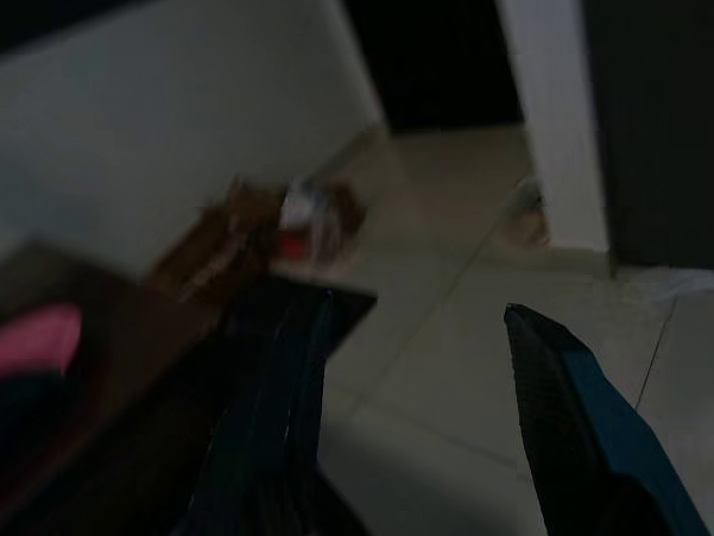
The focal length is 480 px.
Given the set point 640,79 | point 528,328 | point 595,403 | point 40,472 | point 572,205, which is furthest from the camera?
point 572,205

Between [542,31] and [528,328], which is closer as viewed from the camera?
[528,328]

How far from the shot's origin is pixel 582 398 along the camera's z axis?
7.5cm

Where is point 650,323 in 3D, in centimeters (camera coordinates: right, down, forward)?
(59.6, 11.3, 96.6)

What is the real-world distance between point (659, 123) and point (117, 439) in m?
0.97

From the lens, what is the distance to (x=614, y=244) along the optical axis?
1095mm

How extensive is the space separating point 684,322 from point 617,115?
1.399ft

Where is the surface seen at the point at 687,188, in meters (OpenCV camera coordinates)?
(0.633, -0.153, 0.906)

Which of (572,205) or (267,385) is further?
(572,205)

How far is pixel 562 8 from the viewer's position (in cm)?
83.4

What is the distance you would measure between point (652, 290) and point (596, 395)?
112.8 cm

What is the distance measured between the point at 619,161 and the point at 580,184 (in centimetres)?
9.4

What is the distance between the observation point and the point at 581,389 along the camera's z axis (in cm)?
7.6

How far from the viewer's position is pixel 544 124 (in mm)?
981

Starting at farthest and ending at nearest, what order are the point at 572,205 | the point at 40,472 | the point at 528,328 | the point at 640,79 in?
the point at 572,205 → the point at 640,79 → the point at 40,472 → the point at 528,328

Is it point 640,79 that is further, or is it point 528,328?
point 640,79

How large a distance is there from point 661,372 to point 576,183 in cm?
41.4

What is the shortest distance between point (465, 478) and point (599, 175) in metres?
0.66

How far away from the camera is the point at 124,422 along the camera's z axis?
11.39 inches

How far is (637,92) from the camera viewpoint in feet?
2.79

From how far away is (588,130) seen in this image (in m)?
0.94

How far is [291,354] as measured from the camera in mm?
83

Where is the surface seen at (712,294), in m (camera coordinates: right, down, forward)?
(0.720, 0.053, 0.961)
